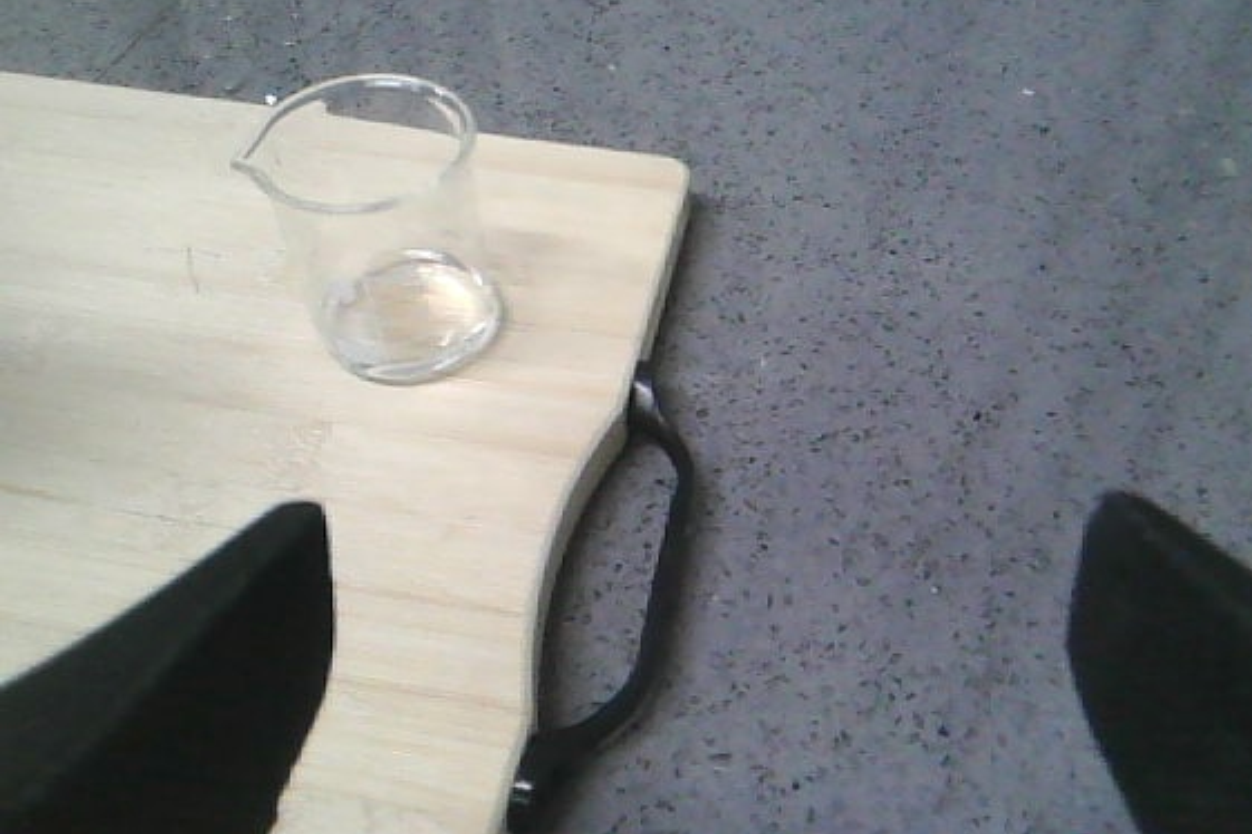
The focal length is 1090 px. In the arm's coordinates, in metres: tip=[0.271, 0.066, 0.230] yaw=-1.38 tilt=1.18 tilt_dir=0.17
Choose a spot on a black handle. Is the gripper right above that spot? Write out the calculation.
Black handle: pixel (552, 752)
Where the gripper would land: below the picture
Gap right in the picture ~ -0.029 m
Gap up in the picture ~ 0.028 m
Picture right, in the arm's axes = (cos(yaw), sin(yaw)) = (cos(-1.38), sin(-1.38)) = (0.190, -0.982)
Picture up, in the arm's axes = (-sin(yaw), cos(yaw)) = (0.982, 0.190)
Move = gap right * picture right + gap up * picture up = -0.029 * (0.190, -0.982) + 0.028 * (0.982, 0.190) = (0.022, 0.034) m
Goal = tip + move = (0.271, 0.066) + (0.022, 0.034) = (0.293, 0.100) m
Distance to move = sqrt(0.022**2 + 0.034**2) = 0.040 m
Lined up (within 0.02 m)? 0.040 >= 0.02, so no
